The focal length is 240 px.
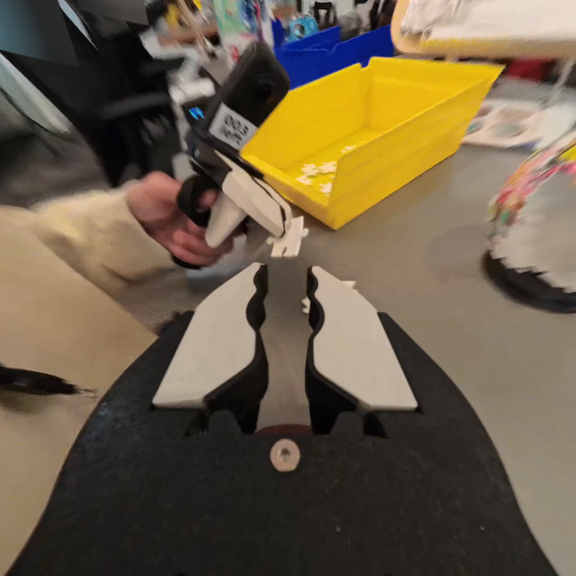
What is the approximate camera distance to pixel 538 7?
0.921 feet

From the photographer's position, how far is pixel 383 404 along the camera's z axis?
6.2cm

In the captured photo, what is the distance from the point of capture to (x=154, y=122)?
0.813m

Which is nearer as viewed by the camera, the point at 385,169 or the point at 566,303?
the point at 566,303

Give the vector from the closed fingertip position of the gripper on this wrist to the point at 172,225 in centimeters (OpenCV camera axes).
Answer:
(-11.3, -5.1, 9.5)

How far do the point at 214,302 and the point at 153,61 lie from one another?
174.1 centimetres

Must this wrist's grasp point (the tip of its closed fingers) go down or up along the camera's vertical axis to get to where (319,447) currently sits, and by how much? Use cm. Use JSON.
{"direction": "down", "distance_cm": 4.4}

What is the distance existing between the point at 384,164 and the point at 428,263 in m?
0.127

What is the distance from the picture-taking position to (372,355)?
0.249ft

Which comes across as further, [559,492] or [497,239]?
[497,239]

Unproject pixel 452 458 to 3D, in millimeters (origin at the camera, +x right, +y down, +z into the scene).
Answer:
(36, 37, 52)

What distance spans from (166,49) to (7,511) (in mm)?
1872

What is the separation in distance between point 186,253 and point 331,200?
0.165 metres

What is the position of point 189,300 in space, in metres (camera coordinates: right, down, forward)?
(-0.116, 0.015, 0.286)

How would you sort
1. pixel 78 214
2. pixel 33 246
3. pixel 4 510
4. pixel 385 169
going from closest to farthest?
pixel 4 510, pixel 33 246, pixel 78 214, pixel 385 169

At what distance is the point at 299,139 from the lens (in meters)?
0.417

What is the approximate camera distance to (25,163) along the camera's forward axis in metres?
2.615

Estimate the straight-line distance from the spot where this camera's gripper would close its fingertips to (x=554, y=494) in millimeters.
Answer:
210

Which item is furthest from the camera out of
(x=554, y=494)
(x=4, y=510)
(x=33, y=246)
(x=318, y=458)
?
(x=33, y=246)

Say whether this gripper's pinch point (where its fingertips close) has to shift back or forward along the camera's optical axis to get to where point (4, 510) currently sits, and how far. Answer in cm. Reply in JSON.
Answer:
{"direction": "back", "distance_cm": 1.8}

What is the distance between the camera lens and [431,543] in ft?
0.128

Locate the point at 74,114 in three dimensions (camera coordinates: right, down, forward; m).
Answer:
(-0.677, -0.550, 0.767)

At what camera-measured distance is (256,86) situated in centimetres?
20.7

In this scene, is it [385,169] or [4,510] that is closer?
[4,510]

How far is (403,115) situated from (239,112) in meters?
0.348

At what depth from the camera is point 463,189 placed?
0.332 metres

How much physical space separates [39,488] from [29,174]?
140.31 inches
